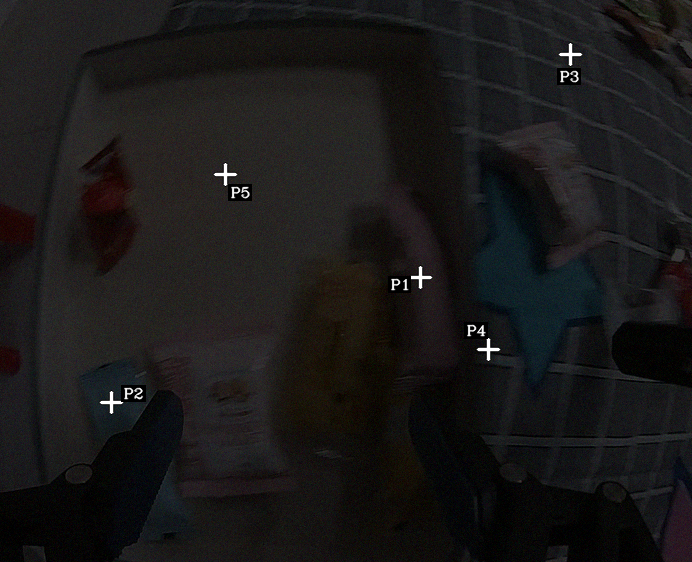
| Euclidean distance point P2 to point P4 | 19.1 centimetres |
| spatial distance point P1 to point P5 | 11.1 centimetres |
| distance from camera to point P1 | 16.4 centimetres |
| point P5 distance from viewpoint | 18.8 centimetres |
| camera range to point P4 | 18.8 centimetres |
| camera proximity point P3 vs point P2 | point P2 |
